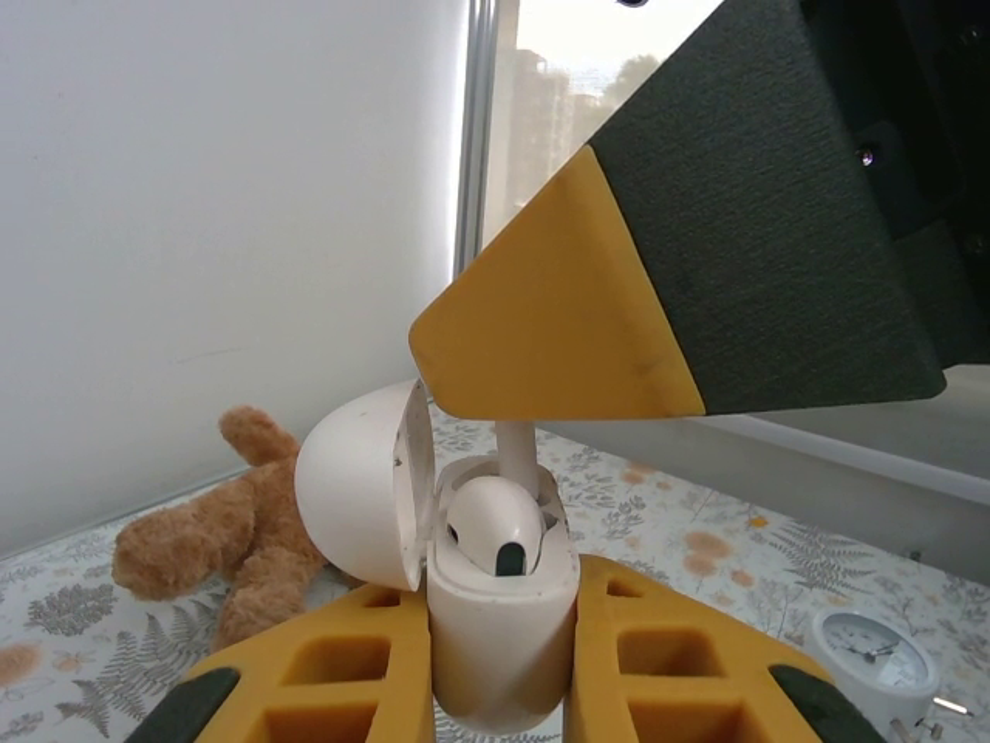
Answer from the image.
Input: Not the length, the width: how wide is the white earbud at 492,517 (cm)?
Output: 1.3 centimeters
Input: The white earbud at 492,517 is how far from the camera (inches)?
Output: About 3.1 inches from the camera.
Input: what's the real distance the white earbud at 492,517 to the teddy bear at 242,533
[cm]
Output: They're about 43.9 centimeters apart.
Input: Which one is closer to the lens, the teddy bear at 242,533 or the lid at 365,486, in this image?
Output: The lid is nearer the lens.
